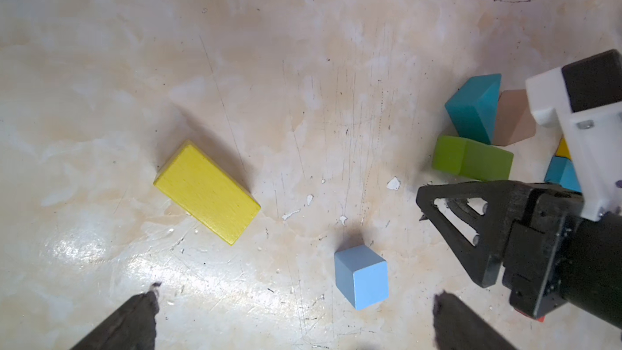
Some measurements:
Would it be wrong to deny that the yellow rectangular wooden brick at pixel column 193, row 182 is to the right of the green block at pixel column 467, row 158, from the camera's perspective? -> no
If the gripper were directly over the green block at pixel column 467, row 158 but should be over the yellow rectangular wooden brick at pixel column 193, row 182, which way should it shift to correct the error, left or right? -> left
